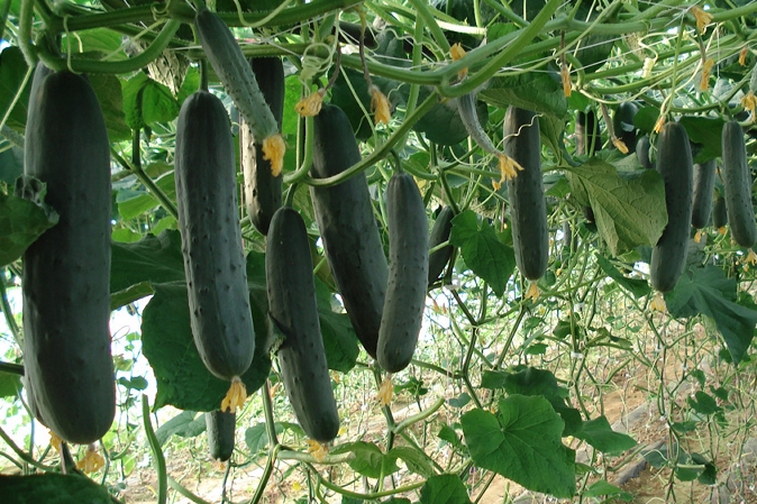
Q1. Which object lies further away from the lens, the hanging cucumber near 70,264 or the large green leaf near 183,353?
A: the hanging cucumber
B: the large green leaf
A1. B: the large green leaf

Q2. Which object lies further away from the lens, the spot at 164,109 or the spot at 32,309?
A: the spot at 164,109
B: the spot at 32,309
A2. A: the spot at 164,109

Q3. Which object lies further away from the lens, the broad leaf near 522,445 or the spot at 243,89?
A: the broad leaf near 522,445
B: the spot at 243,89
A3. A: the broad leaf near 522,445

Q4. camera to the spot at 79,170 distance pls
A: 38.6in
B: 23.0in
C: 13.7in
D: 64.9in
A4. B: 23.0in

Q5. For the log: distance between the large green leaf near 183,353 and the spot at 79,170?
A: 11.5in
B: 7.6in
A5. B: 7.6in

